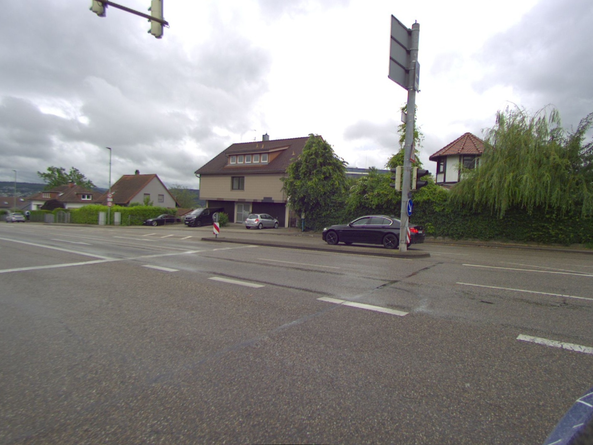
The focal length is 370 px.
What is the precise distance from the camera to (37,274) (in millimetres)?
8583

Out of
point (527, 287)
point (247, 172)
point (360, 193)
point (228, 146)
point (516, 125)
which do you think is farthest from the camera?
point (228, 146)

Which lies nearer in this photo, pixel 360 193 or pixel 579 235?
pixel 579 235

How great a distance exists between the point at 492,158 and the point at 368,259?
14047mm

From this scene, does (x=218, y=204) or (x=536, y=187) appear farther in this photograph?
(x=218, y=204)

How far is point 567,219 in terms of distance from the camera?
19567mm

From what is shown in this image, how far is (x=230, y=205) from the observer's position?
144 feet

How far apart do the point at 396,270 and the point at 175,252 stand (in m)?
7.97

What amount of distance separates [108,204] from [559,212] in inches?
1701

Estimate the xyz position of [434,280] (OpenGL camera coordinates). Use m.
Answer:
(3.00, -1.21, -8.05)

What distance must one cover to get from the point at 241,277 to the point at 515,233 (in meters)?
19.3

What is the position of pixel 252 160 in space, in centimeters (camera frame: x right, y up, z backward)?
(-499, 672, -4130)

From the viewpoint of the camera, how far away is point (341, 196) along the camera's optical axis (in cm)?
2872

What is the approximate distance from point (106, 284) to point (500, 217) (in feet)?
71.0

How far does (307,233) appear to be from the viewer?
29.2 metres

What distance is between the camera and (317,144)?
30.2 metres

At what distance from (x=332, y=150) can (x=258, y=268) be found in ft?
75.0

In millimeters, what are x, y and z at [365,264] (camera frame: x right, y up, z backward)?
(1894, -1125, -10199)

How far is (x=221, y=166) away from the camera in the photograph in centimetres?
4364

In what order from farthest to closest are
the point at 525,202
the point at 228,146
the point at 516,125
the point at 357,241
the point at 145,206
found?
the point at 228,146, the point at 145,206, the point at 516,125, the point at 525,202, the point at 357,241

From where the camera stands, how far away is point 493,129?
68.3 feet

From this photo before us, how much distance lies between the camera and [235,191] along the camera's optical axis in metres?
41.6

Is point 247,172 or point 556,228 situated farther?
point 247,172
